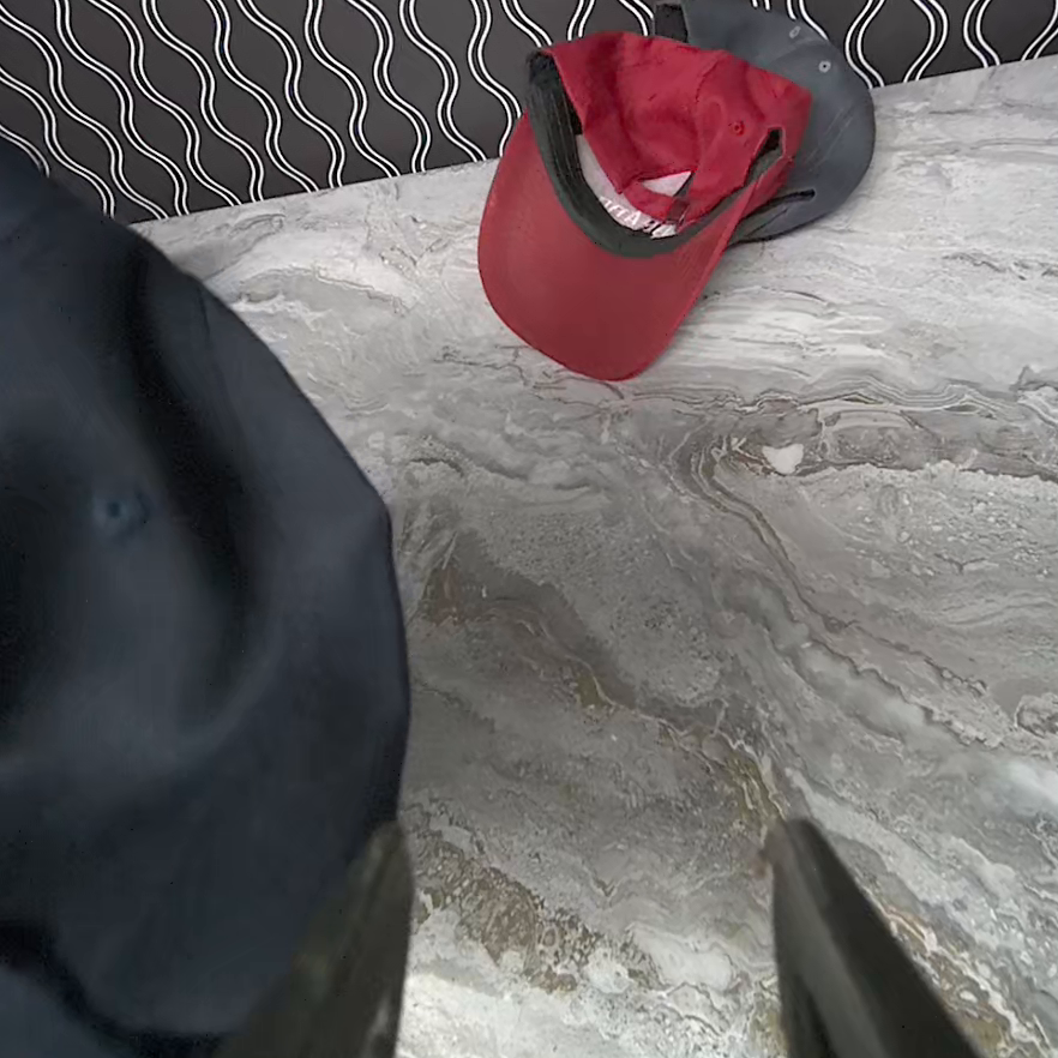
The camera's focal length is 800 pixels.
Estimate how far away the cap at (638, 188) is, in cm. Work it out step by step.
Physical span ≈ 22.9 cm
Edges: (582, 372), (683, 44)
Span in the image = √((683 - 582)² + (372 - 44)²) = 343 px
Distance from the camera = focal length × physical span / span in the image = 800 × 22.9 / 343 = 53.4 cm
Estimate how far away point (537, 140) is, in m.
0.490
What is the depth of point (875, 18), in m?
0.588
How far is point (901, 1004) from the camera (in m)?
0.067
